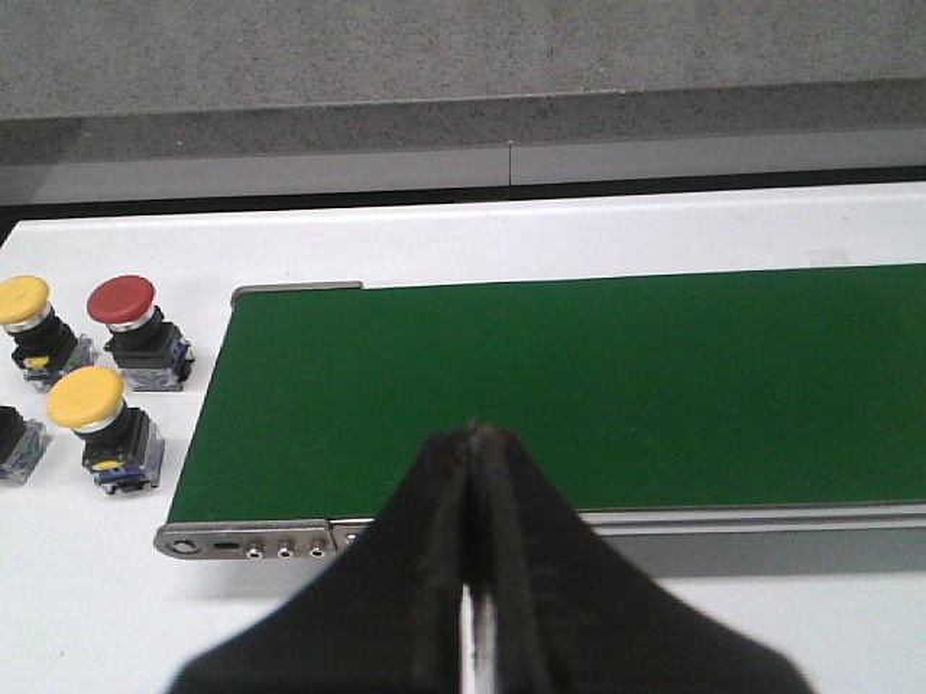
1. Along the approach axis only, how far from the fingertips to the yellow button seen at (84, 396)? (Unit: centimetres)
Around 23.7 centimetres.
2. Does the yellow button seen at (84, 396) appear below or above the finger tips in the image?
Above.
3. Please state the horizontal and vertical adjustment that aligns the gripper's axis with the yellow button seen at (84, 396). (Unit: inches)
Left: 7.5 inches, down: 3.8 inches.
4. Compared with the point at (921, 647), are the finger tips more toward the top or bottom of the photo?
Top.
